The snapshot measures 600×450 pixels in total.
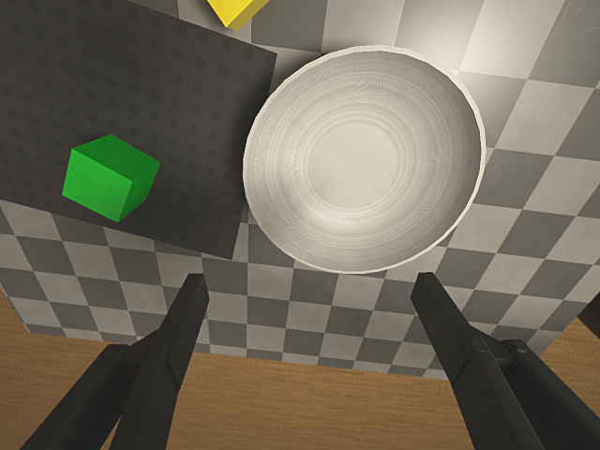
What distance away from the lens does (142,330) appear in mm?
385

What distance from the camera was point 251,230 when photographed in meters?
0.290

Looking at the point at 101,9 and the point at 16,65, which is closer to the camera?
the point at 101,9

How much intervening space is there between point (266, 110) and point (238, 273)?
0.640 ft

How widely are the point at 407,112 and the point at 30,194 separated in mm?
367

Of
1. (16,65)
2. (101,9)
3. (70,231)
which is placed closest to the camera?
(101,9)

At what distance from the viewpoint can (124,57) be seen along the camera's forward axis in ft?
0.701

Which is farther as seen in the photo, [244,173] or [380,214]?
[380,214]

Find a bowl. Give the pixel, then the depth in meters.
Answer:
(364, 159), 0.241 meters

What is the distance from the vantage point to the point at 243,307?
1.153ft

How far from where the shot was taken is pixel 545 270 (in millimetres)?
298

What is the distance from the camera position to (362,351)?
1.262 ft

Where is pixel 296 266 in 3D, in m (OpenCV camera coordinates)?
(-0.004, 0.047, 0.313)

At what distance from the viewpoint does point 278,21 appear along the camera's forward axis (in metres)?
0.197

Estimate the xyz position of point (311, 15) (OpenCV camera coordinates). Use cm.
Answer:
(0.8, -14.7, 19.5)

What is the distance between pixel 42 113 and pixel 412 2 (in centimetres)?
30.8

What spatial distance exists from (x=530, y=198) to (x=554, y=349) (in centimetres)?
203.7

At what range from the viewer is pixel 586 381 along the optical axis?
178.0 cm

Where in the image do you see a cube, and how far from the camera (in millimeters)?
(109, 176), 216 millimeters
